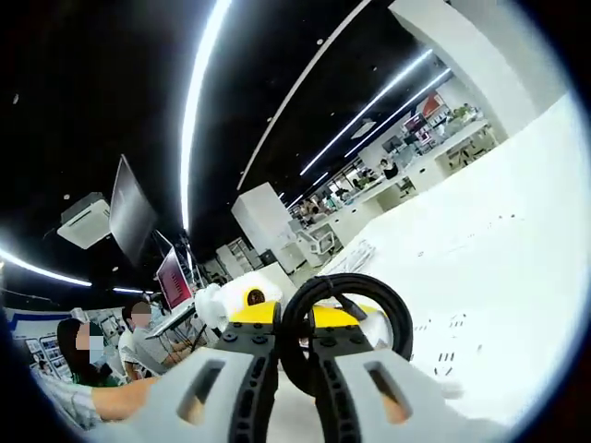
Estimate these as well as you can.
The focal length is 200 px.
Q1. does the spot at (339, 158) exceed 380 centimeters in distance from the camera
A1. yes

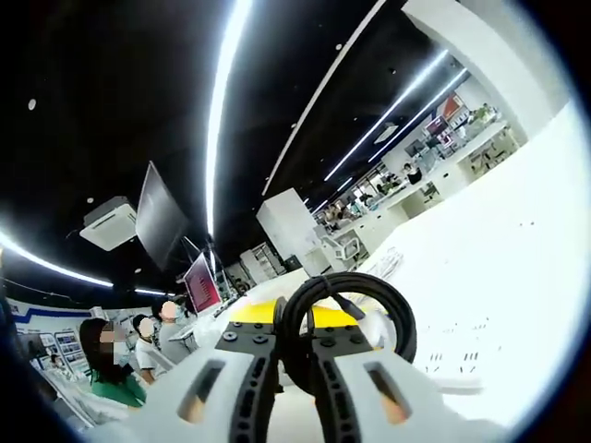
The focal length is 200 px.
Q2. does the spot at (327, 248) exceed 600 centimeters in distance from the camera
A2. no

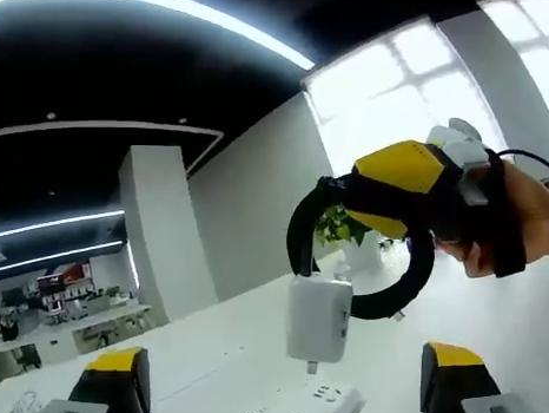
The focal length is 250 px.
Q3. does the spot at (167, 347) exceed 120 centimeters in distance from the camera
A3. no

